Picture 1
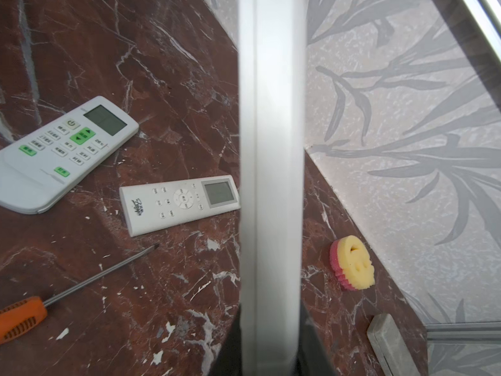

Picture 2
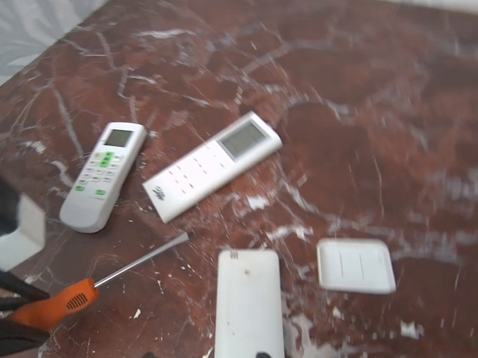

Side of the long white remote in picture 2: left.
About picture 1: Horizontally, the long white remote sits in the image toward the left.
